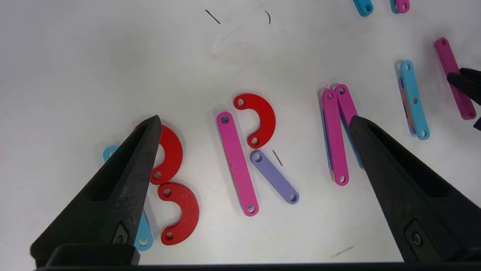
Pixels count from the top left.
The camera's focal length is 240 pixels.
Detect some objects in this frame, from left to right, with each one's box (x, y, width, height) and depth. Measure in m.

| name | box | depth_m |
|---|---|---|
| light blue plastic strip | [103, 146, 50, 105] | 0.268 |
| red curved plastic piece | [150, 125, 33, 60] | 0.275 |
| red curved plastic piece | [158, 183, 42, 62] | 0.277 |
| magenta plastic strip | [216, 112, 43, 104] | 0.288 |
| red curved plastic piece | [233, 93, 42, 56] | 0.306 |
| purple plastic strip | [250, 151, 49, 53] | 0.306 |
| magenta plastic strip | [322, 89, 27, 97] | 0.318 |
| magenta plastic strip | [334, 84, 23, 43] | 0.324 |
| light blue plastic strip | [401, 61, 29, 79] | 0.355 |
| magenta plastic strip | [434, 38, 42, 82] | 0.366 |

